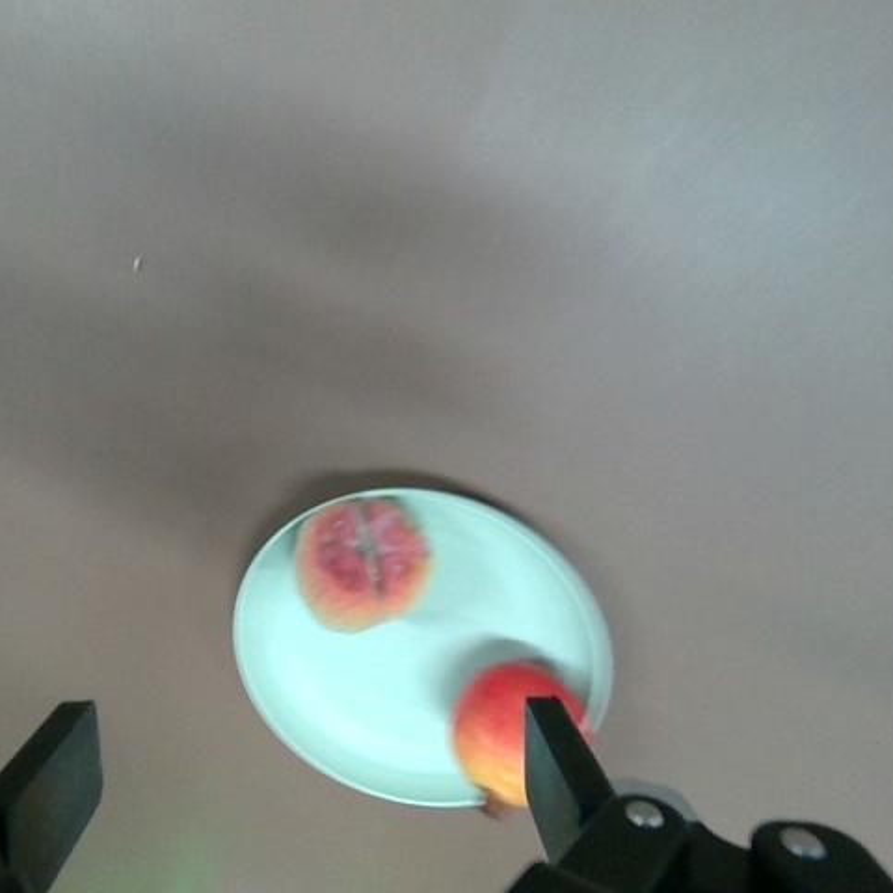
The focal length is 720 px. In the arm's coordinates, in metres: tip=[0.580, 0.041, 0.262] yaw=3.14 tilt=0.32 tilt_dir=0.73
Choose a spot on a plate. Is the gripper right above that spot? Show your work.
Plate: at (361, 702)
Spot straight below the gripper: (447, 408)
Error right in the picture ~ -0.050 m
Error up in the picture ~ -0.203 m
Picture right, in the arm's axes = (cos(yaw), sin(yaw)) = (cos(3.14), sin(3.14)) = (-1.000, 0.002)
Picture up, in the arm's axes = (-sin(yaw), cos(yaw)) = (-0.002, -1.000)
Move = error right * picture right + error up * picture up = -0.050 * (-1.000, 0.002) + (-0.203) * (-0.002, -1.000) = (0.050, 0.203) m
New position = tip + move = (0.580, 0.041) + (0.050, 0.203) = (0.630, 0.244) m
Distance to move = sqrt(0.050**2 + 0.203**2) = 0.209 m
Lined up (within 0.02 m)? 0.209 >= 0.02, so no
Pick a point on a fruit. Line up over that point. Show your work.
Fruit: at (365, 566)
Spot straight below the gripper: (447, 408)
Error right in the picture ~ -0.034 m
Error up in the picture ~ -0.073 m
Picture right, in the arm's axes = (cos(yaw), sin(yaw)) = (cos(3.14), sin(3.14)) = (-1.000, 0.002)
Picture up, in the arm's axes = (-sin(yaw), cos(yaw)) = (-0.002, -1.000)
Move = error right * picture right + error up * picture up = -0.034 * (-1.000, 0.002) + (-0.073) * (-0.002, -1.000) = (0.034, 0.073) m
New position = tip + move = (0.580, 0.041) + (0.034, 0.073) = (0.614, 0.114) m
Distance to move = sqrt(0.034**2 + 0.073**2) = 0.081 m
Lined up to begin with (within 0.02 m)? 0.081 >= 0.02, so no
